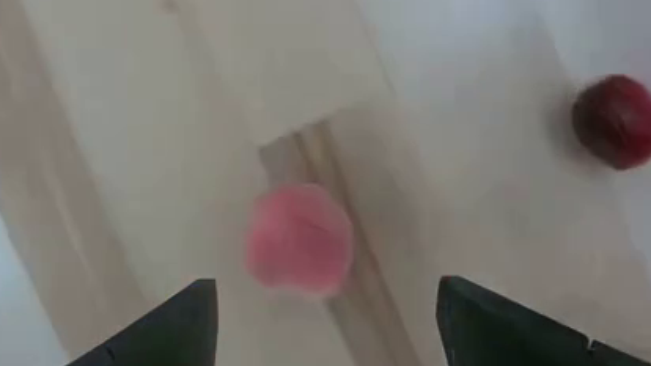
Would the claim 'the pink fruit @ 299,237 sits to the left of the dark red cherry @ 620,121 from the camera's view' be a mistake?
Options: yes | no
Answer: no
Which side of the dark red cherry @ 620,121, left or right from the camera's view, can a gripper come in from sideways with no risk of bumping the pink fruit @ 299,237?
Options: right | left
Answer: right
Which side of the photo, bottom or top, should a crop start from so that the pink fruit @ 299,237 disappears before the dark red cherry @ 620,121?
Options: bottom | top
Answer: bottom
